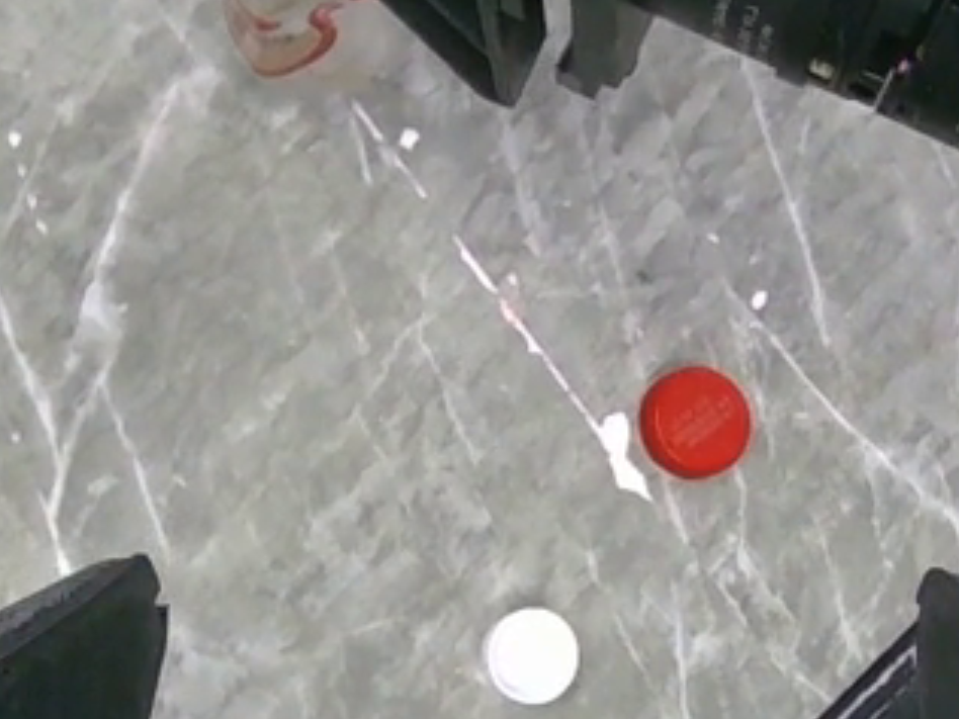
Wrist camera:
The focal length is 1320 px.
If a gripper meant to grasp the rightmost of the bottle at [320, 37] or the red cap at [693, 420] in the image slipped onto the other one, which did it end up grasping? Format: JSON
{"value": "the bottle"}
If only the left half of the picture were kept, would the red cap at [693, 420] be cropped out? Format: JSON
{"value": "yes"}
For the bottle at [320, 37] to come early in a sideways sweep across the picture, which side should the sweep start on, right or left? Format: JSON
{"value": "left"}
